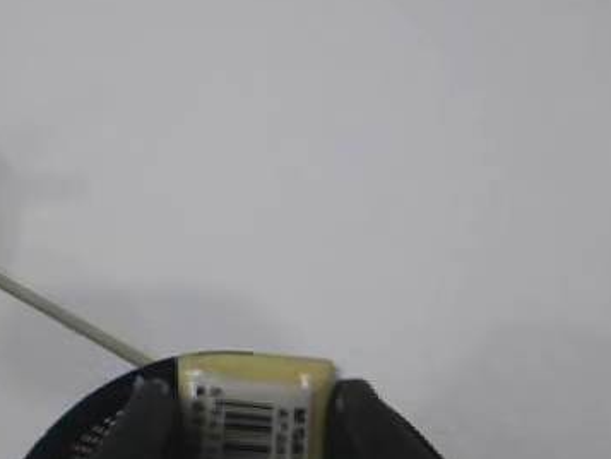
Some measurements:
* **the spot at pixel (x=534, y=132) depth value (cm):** 39.0
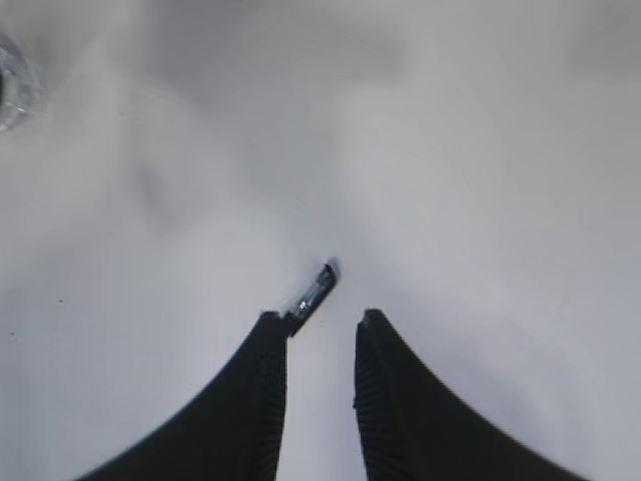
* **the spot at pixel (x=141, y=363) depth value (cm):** 32.2
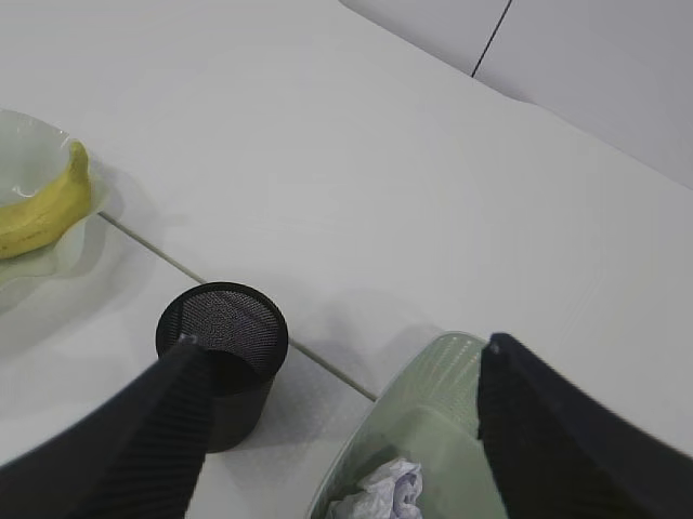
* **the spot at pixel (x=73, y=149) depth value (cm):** 44.7
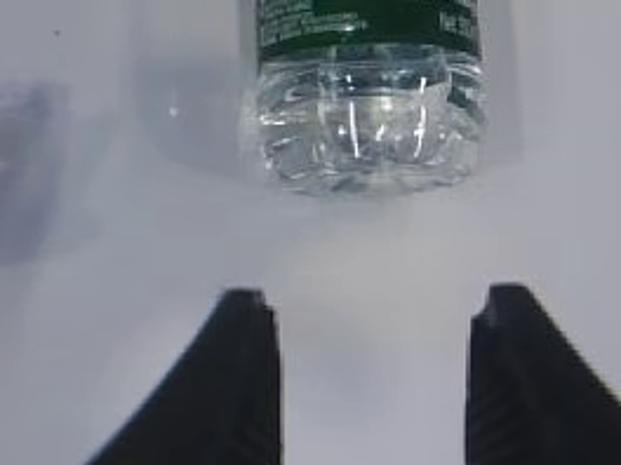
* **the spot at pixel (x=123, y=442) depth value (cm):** 9.1
